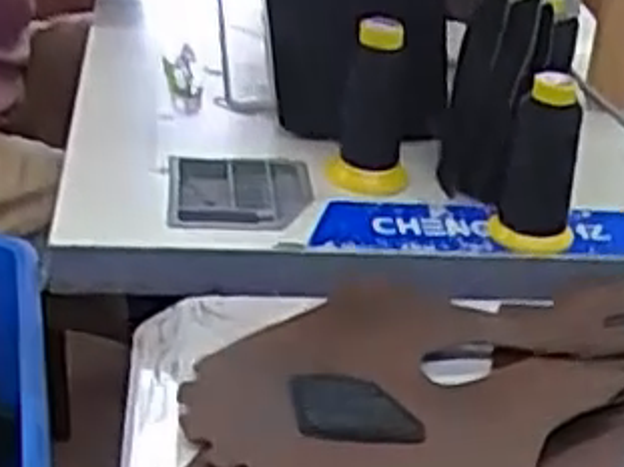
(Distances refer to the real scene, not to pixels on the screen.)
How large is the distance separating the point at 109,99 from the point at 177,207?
323mm

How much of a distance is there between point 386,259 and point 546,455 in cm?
21.1

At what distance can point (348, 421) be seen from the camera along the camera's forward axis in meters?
0.631

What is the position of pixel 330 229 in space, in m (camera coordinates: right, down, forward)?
(0.014, -0.002, 0.794)

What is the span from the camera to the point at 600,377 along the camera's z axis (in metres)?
0.651

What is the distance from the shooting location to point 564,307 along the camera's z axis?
28.76 inches

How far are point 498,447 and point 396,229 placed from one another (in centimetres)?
22.5

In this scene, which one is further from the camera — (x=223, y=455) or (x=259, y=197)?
(x=259, y=197)

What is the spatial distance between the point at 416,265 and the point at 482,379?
133mm

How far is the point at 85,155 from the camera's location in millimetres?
1119

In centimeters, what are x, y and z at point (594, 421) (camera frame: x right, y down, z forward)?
(15.6, 10.5, 62.1)

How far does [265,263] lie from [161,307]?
0.071 m

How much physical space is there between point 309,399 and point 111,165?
1.650 feet

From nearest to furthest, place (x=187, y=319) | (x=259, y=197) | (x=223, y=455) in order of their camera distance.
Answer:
(x=223, y=455) < (x=187, y=319) < (x=259, y=197)

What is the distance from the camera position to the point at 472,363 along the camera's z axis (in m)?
0.677

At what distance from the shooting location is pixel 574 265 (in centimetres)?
78.8

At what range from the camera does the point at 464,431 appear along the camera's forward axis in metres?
0.616

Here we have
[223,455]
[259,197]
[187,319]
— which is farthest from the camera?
[259,197]

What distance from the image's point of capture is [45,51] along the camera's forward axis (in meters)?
1.210

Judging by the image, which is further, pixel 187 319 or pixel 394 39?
pixel 394 39

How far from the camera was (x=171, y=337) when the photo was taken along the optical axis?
714 mm

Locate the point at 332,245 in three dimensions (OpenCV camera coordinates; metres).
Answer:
(0.015, 0.008, 0.773)
